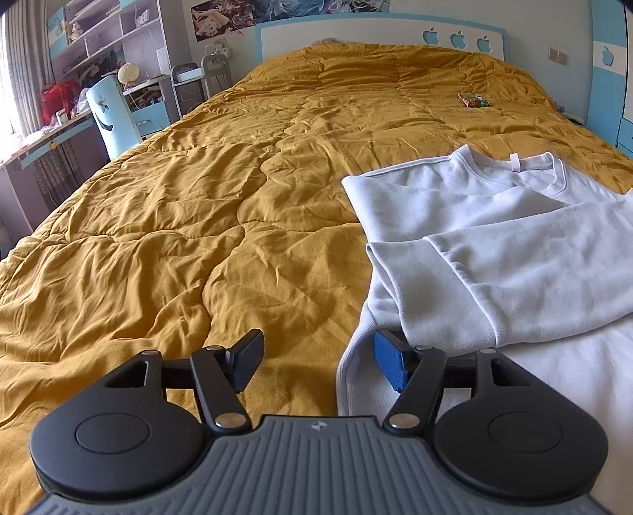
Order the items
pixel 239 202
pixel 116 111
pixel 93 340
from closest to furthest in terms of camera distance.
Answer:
1. pixel 93 340
2. pixel 239 202
3. pixel 116 111

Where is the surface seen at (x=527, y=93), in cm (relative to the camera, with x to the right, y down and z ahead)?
(102.8, -83.8, 98.7)

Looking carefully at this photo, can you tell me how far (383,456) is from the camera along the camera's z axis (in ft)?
0.16

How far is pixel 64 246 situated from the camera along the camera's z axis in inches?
11.42

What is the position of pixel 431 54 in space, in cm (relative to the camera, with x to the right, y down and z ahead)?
(56.4, -104.5, 111.8)

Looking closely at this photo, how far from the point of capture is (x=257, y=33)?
4.556 ft

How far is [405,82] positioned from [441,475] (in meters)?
1.44

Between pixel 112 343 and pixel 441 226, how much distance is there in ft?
0.95

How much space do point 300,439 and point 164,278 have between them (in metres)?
0.23

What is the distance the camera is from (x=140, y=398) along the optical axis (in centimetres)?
6.0

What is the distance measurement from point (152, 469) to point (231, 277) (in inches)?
7.53

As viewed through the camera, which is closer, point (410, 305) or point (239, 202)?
point (410, 305)

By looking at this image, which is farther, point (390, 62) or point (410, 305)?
point (390, 62)

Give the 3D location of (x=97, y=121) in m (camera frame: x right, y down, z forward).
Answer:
(-0.932, -0.605, 0.873)

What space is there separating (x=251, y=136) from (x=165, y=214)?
350 millimetres

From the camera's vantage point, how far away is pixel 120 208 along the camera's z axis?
13.91 inches

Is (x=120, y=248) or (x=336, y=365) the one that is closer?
(x=336, y=365)

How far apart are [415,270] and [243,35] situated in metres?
1.98

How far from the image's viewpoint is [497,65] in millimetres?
1099

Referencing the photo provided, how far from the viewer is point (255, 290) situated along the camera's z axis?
8.43 inches

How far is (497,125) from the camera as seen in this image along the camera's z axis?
0.51 metres

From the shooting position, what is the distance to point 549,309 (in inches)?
6.19

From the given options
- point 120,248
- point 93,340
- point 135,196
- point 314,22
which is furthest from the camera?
point 314,22
